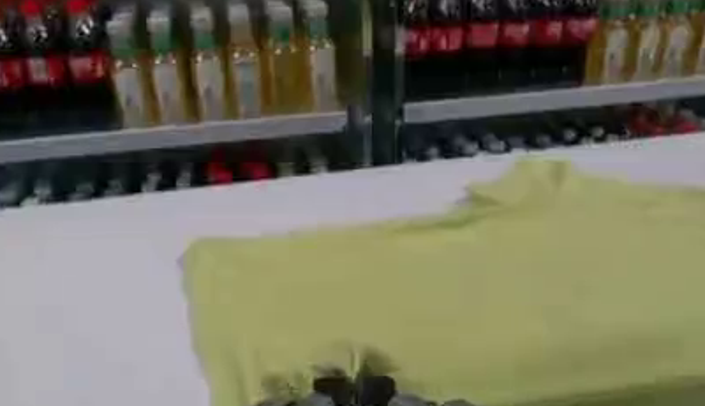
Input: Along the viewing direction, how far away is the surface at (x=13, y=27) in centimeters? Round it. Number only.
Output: 100
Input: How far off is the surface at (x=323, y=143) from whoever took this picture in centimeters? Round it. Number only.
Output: 135
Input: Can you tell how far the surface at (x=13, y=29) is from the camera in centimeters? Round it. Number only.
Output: 99
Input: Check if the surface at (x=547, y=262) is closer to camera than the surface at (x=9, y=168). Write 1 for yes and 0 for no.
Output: 1
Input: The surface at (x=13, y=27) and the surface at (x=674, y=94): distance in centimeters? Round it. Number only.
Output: 131
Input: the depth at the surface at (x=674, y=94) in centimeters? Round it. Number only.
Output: 130
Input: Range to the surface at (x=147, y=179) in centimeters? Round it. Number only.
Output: 124
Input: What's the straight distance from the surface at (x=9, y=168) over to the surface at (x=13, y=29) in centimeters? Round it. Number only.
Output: 35
